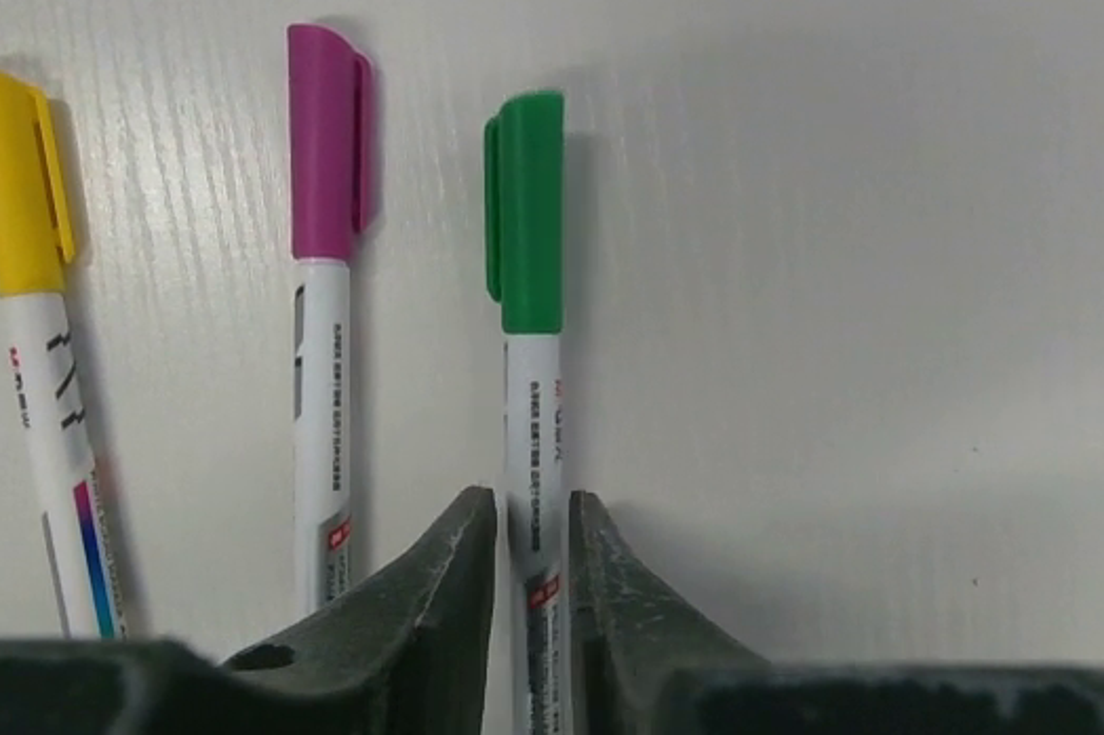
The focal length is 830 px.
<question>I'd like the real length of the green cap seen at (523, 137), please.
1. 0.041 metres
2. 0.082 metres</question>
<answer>1</answer>
